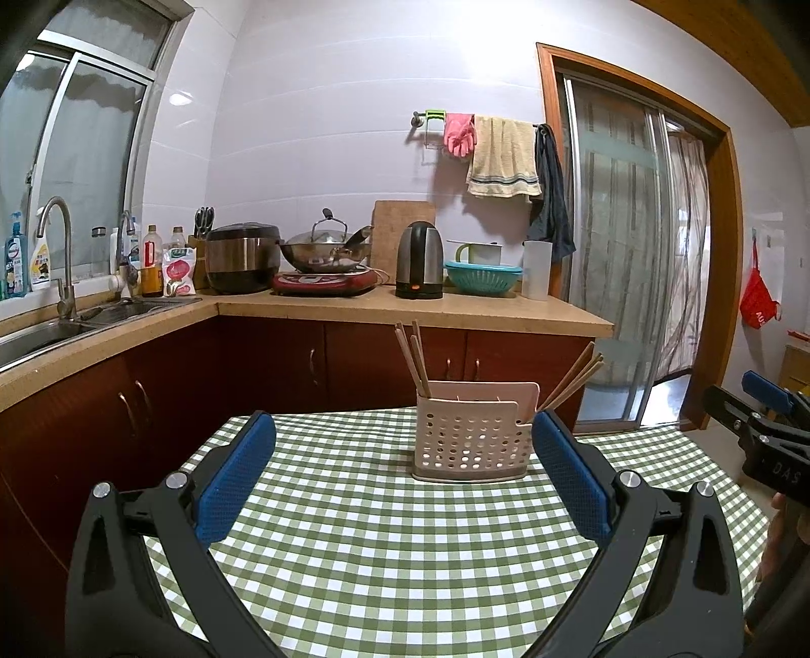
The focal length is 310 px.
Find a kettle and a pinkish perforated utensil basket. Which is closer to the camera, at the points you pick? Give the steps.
Kettle: at (420, 256), depth ≈ 88.5 cm
Pinkish perforated utensil basket: at (474, 428), depth ≈ 40.6 cm
Comparison: 40.6 < 88.5
Closer to the camera: pinkish perforated utensil basket
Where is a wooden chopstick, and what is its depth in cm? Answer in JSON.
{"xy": [597, 364], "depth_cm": 34.4}
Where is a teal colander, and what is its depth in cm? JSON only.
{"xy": [476, 279], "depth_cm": 102.8}
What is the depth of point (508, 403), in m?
0.39
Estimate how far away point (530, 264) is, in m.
1.05
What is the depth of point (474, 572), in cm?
26.8
